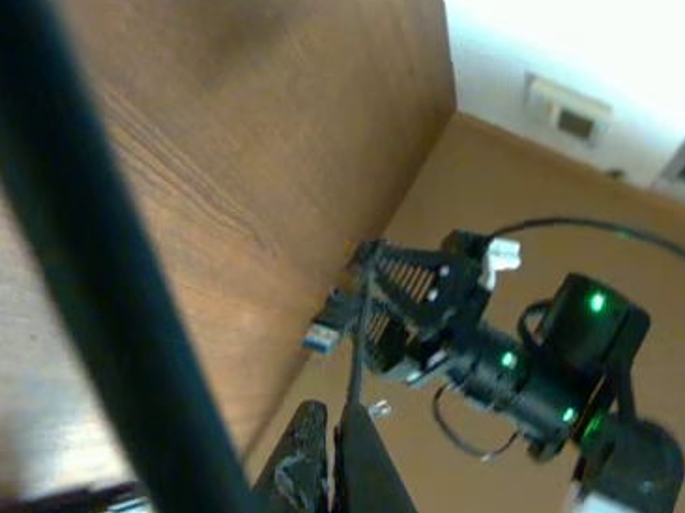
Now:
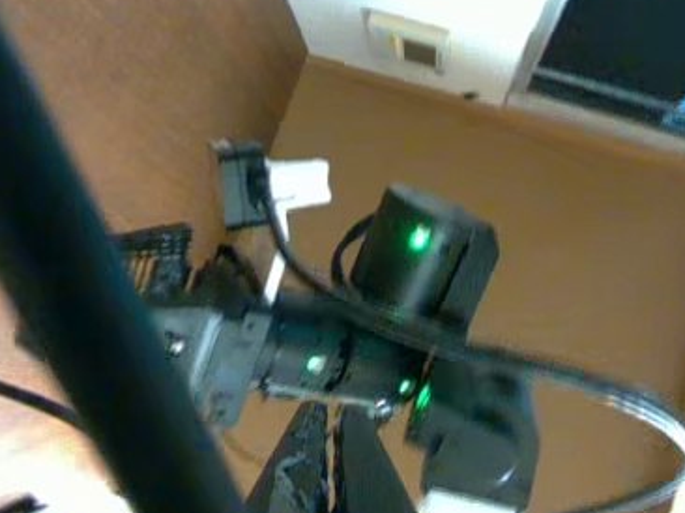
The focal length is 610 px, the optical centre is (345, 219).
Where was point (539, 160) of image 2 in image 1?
[683, 250]
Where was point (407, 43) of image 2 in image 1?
[564, 114]
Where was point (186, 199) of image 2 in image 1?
[328, 229]
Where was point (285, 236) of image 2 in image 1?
[483, 283]
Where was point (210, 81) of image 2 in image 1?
[372, 123]
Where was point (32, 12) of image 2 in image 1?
[254, 43]
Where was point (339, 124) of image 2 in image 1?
[478, 181]
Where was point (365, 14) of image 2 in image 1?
[529, 79]
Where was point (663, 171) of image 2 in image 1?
out of view
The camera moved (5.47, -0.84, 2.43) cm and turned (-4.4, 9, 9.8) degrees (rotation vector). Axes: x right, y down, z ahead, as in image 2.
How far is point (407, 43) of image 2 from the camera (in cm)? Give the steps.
Match in image 1: (564, 114)
Lens distortion: small
With the camera's turn undone = (564, 114) rotated by (4.4, -9, -9.8) degrees = (440, 43)
Parallax in x = 440 - 407 = 33 px
Pixels from centre = 440 - 345 = 95 px
Depth = (focal length · move right - pixels from centre · move ahead) / parallax = (610 · 5.47 - 95 · 2.43) / 33 = (3336.7 - 230.85) / 33 = 3105.85 / 33 = 94.1 cm
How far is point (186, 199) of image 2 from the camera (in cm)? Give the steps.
Match in image 1: (328, 229)
Lens distortion: small
With the camera's turn undone = (328, 229) rotated by (4.4, -9, -9.8) degrees = (229, 193)
Parallax in x = 229 - 186 = 43 px
Pixels from centre = 229 - 345 = -116 px
Depth = (focal length · move right - pixels from centre · move ahead) / parallax = (610 · 5.47 - (-116) · 2.43) / 43 = (3336.7 - (-281.88)) / 43 = 3618.58 / 43 = 84.2 cm
